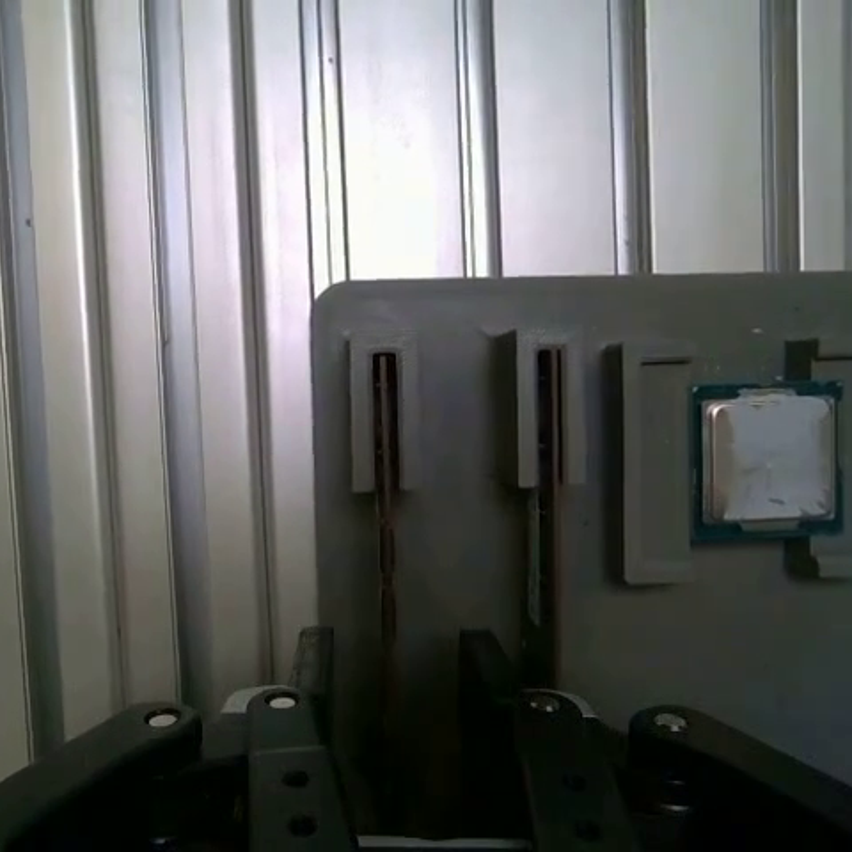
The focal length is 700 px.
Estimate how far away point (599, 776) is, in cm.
8.7
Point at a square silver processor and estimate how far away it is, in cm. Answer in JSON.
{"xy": [767, 439], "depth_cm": 16.2}
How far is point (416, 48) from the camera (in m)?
0.174
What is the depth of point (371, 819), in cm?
17.4
